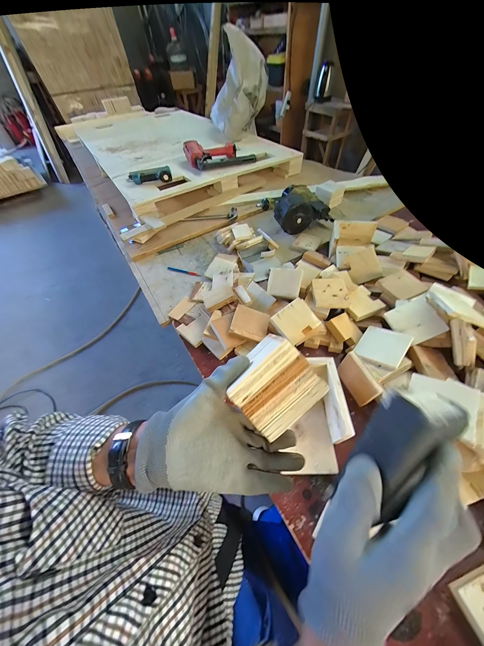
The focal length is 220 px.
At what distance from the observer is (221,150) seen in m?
1.084

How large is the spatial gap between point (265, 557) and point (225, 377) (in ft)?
1.544

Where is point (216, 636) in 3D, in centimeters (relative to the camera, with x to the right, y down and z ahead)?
(-2.9, 36.4, 25.2)

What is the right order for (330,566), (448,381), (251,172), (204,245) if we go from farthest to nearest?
1. (251,172)
2. (204,245)
3. (448,381)
4. (330,566)

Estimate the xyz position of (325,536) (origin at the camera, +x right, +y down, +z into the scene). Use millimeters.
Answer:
(69, 176, 179)

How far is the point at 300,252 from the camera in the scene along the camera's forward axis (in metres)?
0.794

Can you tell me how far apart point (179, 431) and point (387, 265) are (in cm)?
71.1

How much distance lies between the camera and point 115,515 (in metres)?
0.234

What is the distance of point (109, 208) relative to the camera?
101.9 centimetres

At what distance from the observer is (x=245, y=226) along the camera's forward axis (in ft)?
2.632

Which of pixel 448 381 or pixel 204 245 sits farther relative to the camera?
pixel 204 245

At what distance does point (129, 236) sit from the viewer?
84.2cm

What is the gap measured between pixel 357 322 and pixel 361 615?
509mm

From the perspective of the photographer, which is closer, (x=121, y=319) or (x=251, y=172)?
(x=251, y=172)

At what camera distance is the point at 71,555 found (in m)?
0.180

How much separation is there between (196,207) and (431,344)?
37.24 inches

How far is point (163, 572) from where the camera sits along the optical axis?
0.699ft

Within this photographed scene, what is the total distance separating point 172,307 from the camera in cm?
67.1

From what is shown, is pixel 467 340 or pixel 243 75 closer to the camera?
pixel 467 340

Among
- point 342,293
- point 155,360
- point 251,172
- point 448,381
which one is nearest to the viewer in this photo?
point 448,381

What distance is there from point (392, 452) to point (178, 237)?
2.971 feet

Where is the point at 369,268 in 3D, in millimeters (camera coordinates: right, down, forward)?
(369, -158, 625)

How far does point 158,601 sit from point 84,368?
136.3 centimetres
